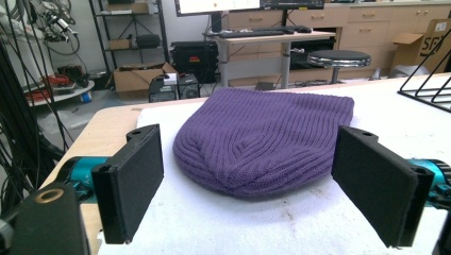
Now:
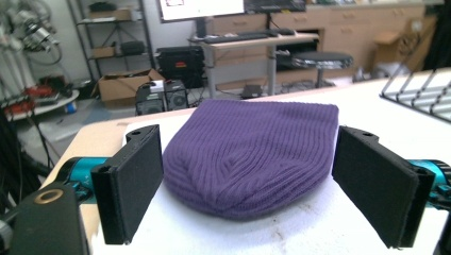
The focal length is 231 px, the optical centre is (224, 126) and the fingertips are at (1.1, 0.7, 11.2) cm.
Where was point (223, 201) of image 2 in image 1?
[235, 179]
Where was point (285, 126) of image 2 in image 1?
[299, 115]
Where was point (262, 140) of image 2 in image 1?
[274, 127]
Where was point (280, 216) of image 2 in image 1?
[290, 198]
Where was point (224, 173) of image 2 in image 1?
[237, 155]
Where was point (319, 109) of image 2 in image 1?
[334, 101]
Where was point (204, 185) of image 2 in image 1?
[217, 164]
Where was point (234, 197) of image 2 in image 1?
[246, 175]
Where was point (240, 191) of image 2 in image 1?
[252, 170]
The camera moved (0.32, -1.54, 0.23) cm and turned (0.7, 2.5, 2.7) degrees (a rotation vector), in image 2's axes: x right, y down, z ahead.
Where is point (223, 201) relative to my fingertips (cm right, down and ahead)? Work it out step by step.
In image 1: (235, 179)
Lens distortion: small
Corrected for the turn = (235, 179) rotated by (-0.7, -2.5, -2.7) degrees = (227, 182)
Parallax in y = 182 - 201 = -19 px
Pixels from centre = 182 - 126 = 56 px
Depth = (focal length × move down - pixels from centre × move ahead) / parallax = (231 × (-1.54) - 56 × 0.23) / (-19) = (-355.74 - 12.88) / (-19) = -368.62 / (-19) = 19.4 cm
Right of the camera = (x - centre x) × depth / focal length = (223 - 224) × 19.4 / 231 = -0.1 cm
Down from the camera = (y - centre y) × depth / focal length = (201 - 126) × 19.4 / 231 = 6.3 cm
From the fingertips = (right, down, depth) - fingertips = (-0.1, 6.3, 19.4) - (1.1, 0.7, 11.2) = (-1.2, 5.6, 8.2) cm
Between the fingers? no
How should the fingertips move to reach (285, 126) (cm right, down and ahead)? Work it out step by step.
In image 1: (299, 115)
Lens distortion: small, but there's too little parallax to triangulate reliably
Depth by eye ≈ 31.4 cm
Right of the camera = (x - centre x) × depth / focal length = (285 - 224) × 31.4 / 231 = 8.3 cm
Down from the camera = (y - centre y) × depth / focal length = (126 - 126) × 31.4 / 231 = 0.0 cm
From the fingertips = (right, down, depth) - fingertips = (8.3, 0.0, 31.4) - (1.1, 0.7, 11.2) = (7.2, -0.7, 20.2) cm
Between the fingers? no
